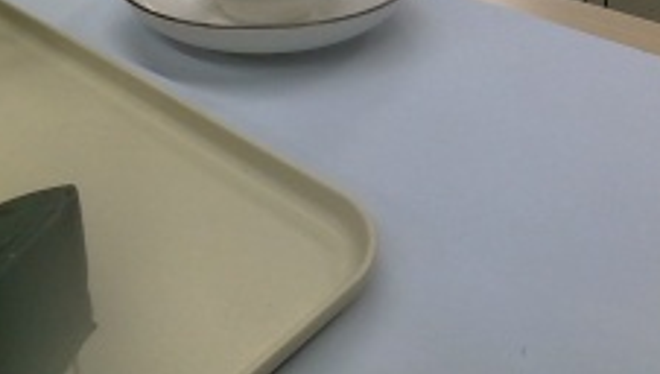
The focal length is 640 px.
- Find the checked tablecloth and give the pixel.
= No checked tablecloth visible
- I'd like to know the distance between point column 16, row 18 and the pale tablecloth located at column 530, row 182. I need it in centimetres. A rough figure will do.
= 30
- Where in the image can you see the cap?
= Not in frame
